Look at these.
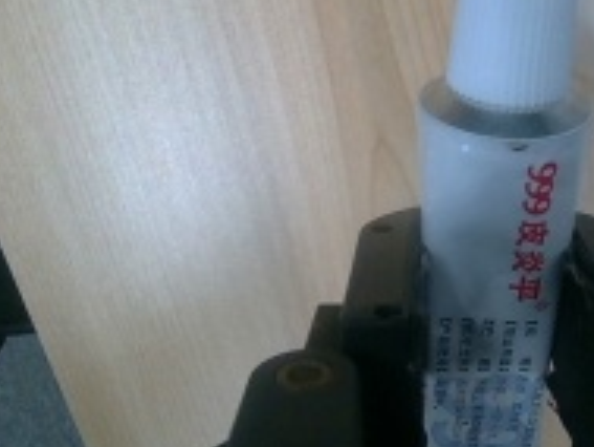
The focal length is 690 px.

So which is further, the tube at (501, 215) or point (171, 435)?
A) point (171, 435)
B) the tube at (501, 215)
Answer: A) point (171, 435)
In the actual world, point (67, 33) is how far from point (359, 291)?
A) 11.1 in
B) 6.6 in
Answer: B) 6.6 in
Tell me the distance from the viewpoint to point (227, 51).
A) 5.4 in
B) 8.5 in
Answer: B) 8.5 in
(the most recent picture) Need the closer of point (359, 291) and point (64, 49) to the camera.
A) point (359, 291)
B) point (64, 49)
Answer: A) point (359, 291)
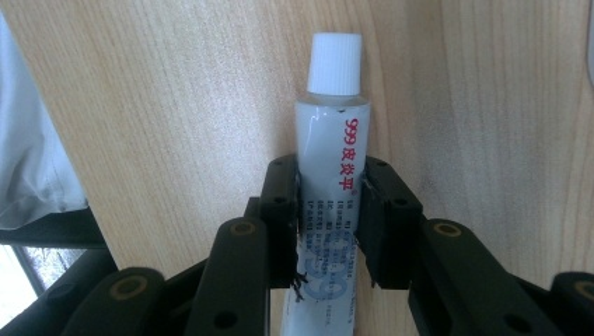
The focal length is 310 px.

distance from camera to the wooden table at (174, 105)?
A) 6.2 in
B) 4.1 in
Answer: B) 4.1 in
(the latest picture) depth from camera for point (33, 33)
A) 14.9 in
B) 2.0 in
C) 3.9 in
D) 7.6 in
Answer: C) 3.9 in
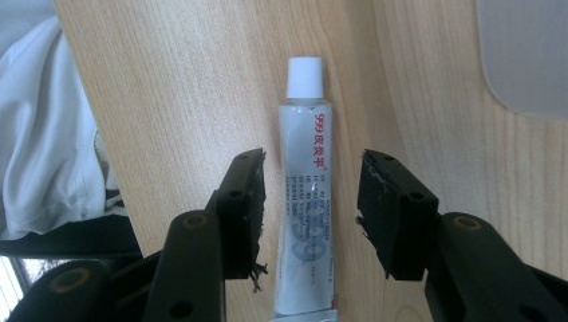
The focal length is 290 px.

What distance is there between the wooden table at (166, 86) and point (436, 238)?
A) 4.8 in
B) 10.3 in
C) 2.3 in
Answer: A) 4.8 in
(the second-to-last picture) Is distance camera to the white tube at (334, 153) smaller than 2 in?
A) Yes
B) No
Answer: B) No
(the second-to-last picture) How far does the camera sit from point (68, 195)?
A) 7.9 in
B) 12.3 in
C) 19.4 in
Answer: A) 7.9 in
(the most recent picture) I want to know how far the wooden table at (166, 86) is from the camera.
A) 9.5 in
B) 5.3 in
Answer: B) 5.3 in
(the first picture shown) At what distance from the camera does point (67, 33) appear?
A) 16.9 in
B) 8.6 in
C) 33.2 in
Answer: B) 8.6 in
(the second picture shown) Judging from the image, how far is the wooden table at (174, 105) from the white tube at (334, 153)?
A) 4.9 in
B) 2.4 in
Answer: B) 2.4 in
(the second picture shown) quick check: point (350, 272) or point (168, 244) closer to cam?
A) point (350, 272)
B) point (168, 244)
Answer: A) point (350, 272)
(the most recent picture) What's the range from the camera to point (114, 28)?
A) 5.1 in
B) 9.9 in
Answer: A) 5.1 in
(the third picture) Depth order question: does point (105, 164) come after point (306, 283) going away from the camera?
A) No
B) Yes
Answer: B) Yes
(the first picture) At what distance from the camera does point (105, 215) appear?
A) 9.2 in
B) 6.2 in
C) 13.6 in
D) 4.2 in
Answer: A) 9.2 in
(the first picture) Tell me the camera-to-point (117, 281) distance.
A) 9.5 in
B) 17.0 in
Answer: A) 9.5 in
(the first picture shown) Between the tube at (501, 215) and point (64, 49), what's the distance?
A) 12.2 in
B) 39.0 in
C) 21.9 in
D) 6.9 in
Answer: D) 6.9 in
